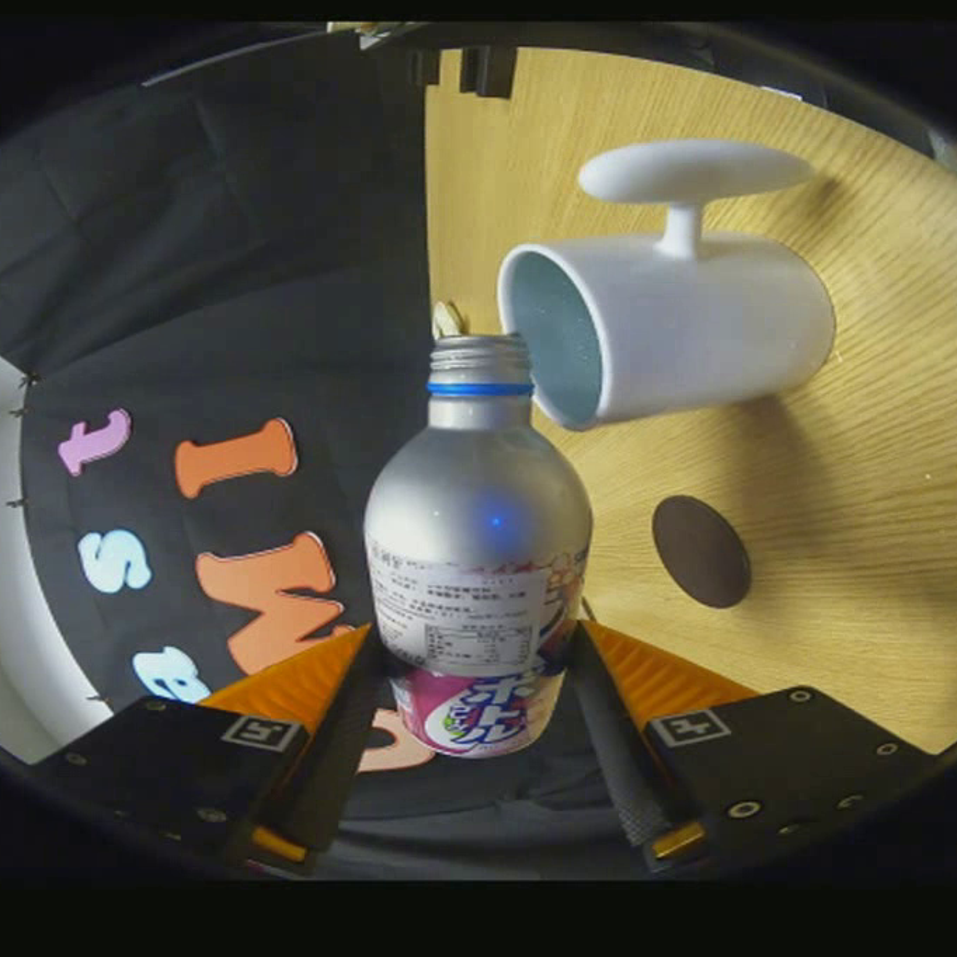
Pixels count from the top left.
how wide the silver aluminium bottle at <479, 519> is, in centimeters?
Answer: Approx. 5.6 centimeters
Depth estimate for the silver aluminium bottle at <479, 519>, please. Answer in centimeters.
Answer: Approx. 10.1 centimeters
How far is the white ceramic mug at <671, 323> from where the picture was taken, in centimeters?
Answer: Approx. 8.7 centimeters
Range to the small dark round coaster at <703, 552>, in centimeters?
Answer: Approx. 20.3 centimeters
